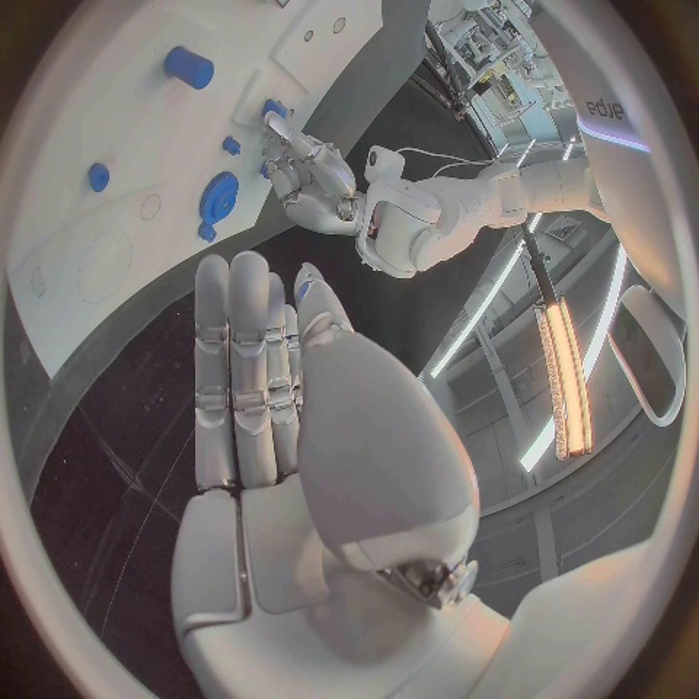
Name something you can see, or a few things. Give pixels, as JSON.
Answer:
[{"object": "long lamp", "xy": [565, 383]}]

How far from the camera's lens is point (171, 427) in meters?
0.547

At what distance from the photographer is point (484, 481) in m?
1.976

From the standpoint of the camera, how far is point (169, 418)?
0.550m

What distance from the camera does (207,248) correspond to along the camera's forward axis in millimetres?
268

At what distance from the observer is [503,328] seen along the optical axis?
8.360 feet

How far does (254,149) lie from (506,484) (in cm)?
309.2

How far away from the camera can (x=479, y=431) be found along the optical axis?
7.821ft

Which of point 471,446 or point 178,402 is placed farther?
point 471,446

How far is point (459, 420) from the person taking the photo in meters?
2.641

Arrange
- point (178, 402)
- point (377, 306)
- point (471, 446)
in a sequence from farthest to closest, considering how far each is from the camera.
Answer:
point (471, 446)
point (377, 306)
point (178, 402)

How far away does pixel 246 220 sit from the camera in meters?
0.334

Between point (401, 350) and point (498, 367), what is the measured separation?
5.818 feet

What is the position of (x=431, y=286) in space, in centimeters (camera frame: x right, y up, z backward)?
(60.9, 34.3, -123.8)

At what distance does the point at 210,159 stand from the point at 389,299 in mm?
1207

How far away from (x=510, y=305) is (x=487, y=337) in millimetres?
870

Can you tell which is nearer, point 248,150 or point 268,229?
point 248,150

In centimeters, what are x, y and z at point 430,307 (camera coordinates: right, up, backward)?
(61.3, 22.9, -128.4)
